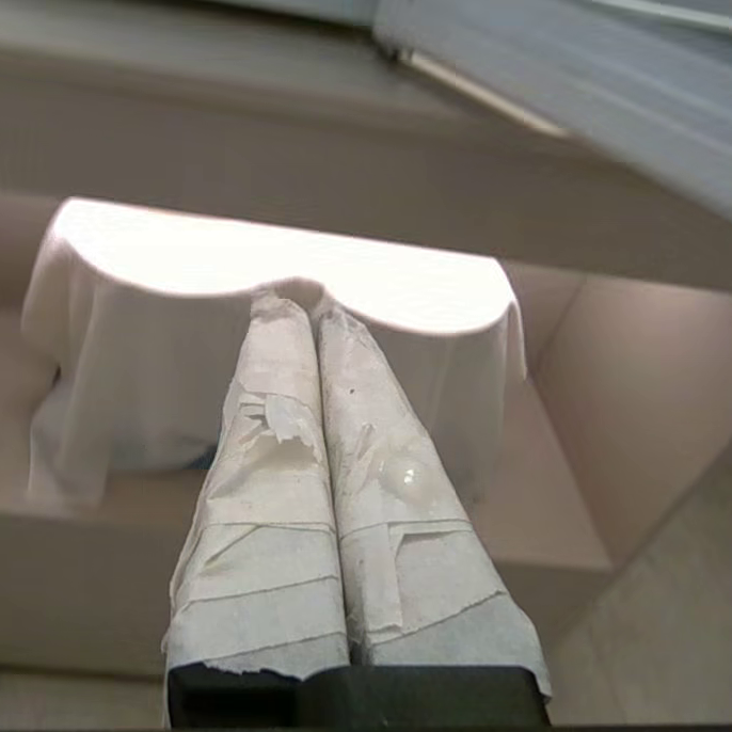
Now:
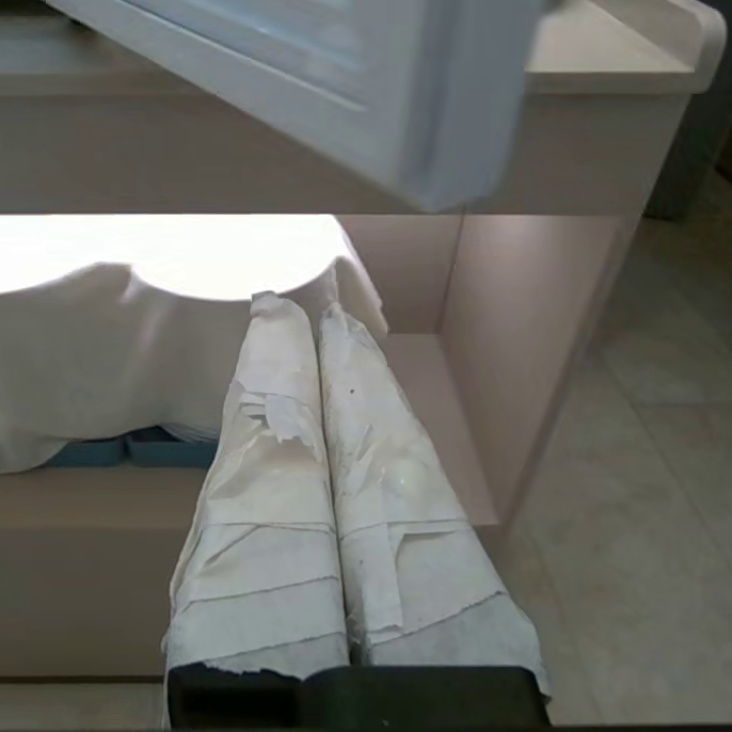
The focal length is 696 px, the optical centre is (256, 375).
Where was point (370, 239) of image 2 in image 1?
hidden
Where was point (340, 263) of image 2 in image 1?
[511, 308]
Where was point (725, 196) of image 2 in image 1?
hidden
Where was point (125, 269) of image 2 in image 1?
[318, 287]
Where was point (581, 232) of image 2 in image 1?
out of view
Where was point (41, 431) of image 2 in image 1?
[191, 434]
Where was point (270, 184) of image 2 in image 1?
[558, 240]
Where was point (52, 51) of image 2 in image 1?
[395, 86]
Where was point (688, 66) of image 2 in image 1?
out of view
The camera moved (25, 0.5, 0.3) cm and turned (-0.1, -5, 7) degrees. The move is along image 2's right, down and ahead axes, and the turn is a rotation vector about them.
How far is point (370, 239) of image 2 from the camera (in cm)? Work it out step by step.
Match in image 1: hidden, so can't triangulate
Estimated depth ≈ 95.8 cm
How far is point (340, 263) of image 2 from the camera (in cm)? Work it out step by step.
Match in image 1: (511, 308)
Lens distortion: small
Corrected for the turn = (511, 308) rotated by (0.1, 5, -7) degrees = (572, 269)
Parallax in x = 572 - 340 = 232 px
Pixels from centre = 572 - 256 = 316 px
Depth = (focal length * move right - pixels from centre * move ahead) / parallax = (696 * 25 - 316 * 0.3) / 232 = (17400 - 94.8) / 232 = 17305.2 / 232 = 74.6 cm
